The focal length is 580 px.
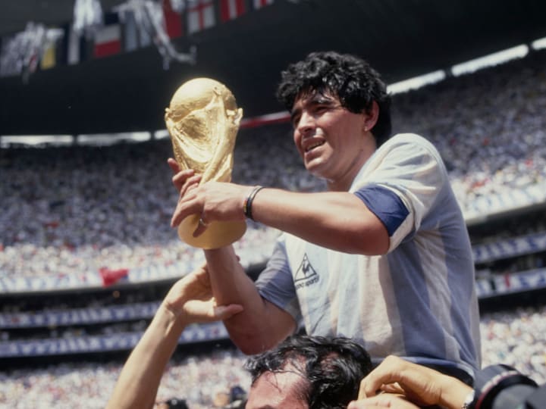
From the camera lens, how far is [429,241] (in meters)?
2.08

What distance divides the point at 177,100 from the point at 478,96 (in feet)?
70.7

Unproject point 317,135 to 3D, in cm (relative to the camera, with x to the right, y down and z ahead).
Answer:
(17, -26, 224)

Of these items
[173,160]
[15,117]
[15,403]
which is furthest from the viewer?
[15,117]

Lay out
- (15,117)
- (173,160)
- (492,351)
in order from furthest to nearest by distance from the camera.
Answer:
(15,117) > (492,351) > (173,160)

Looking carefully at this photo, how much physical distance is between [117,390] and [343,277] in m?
0.97

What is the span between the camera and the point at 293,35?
20041mm

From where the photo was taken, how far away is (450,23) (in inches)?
777

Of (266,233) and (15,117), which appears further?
(15,117)

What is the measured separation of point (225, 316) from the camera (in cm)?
235

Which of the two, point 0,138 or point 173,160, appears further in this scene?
point 0,138

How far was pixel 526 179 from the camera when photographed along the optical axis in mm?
17306

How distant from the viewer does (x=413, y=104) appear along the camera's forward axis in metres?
23.7

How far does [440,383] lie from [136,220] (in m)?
23.0

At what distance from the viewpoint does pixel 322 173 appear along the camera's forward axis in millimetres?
2295

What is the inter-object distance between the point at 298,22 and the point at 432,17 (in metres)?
4.46

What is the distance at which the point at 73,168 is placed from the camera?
2695 centimetres

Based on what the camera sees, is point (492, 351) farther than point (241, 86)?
No

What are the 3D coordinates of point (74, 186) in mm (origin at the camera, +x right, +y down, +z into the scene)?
(-8838, -794, 26020)

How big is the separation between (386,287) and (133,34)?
20.4 metres

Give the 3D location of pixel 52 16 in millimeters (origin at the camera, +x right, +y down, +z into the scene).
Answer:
(-8606, -7364, 22815)

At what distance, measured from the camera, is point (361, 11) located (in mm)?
18475

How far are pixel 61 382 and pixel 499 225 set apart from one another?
53.5ft
